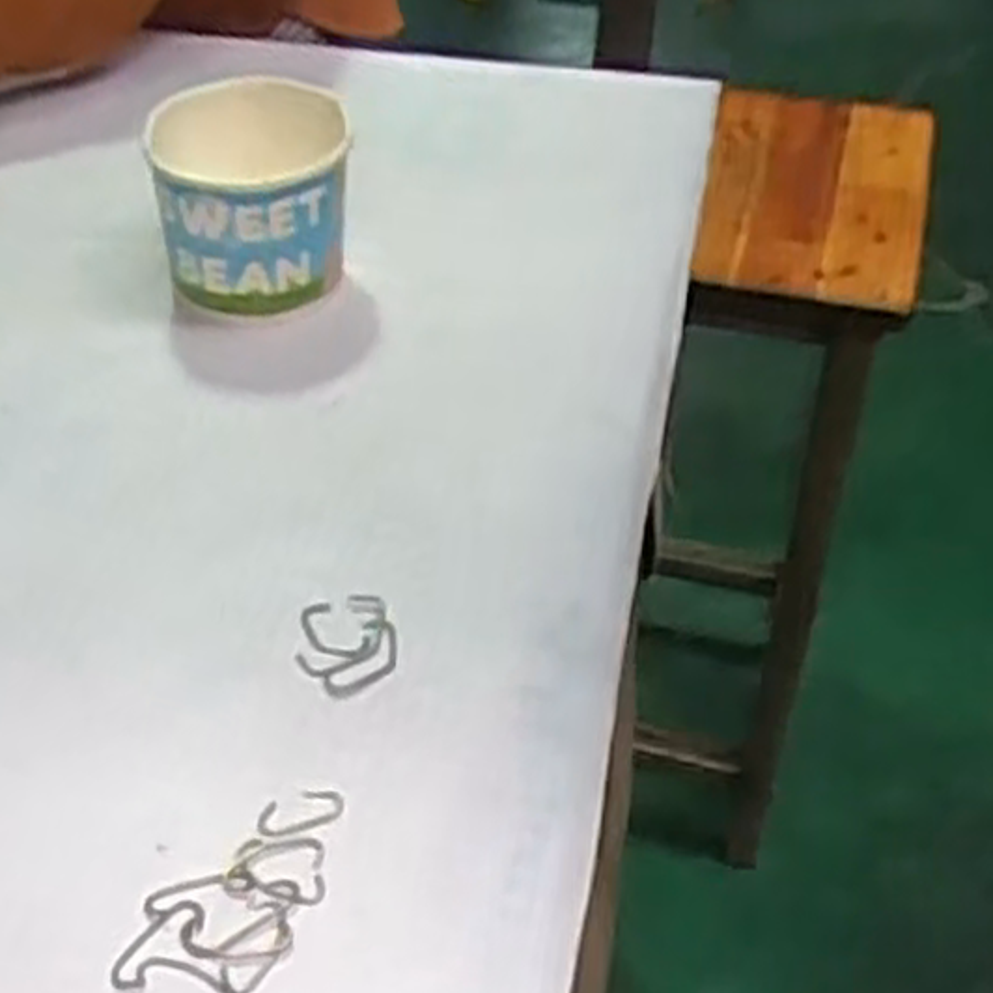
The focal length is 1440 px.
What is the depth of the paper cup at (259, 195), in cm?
63.9
